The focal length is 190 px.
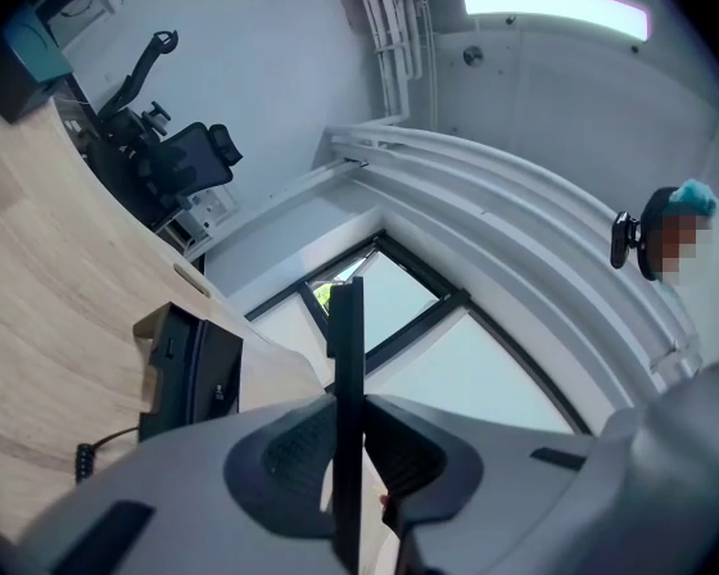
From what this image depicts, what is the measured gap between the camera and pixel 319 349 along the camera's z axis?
1.226 meters

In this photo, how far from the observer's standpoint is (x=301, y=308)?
145.5 centimetres

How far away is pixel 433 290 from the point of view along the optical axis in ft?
4.254

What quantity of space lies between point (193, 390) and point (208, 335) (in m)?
0.065

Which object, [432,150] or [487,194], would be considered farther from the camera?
[432,150]

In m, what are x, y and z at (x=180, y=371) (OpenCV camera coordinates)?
(-0.173, 0.079, 0.134)

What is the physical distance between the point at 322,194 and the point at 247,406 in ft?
6.496

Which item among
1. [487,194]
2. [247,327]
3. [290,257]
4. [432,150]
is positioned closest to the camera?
[247,327]

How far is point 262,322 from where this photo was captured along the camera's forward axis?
144.5cm

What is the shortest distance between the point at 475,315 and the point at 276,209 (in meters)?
1.946

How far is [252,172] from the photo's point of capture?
163.7cm

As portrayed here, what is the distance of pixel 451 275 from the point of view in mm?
1250

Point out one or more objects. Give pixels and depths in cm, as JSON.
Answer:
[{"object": "handset", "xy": [347, 362], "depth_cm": 10.0}]

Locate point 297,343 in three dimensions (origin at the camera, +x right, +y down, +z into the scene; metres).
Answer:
(-0.437, 0.392, 1.284)

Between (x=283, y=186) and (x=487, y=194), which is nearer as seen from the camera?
(x=487, y=194)

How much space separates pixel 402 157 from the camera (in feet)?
4.156

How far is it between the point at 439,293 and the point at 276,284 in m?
1.187

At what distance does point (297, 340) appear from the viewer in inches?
51.10
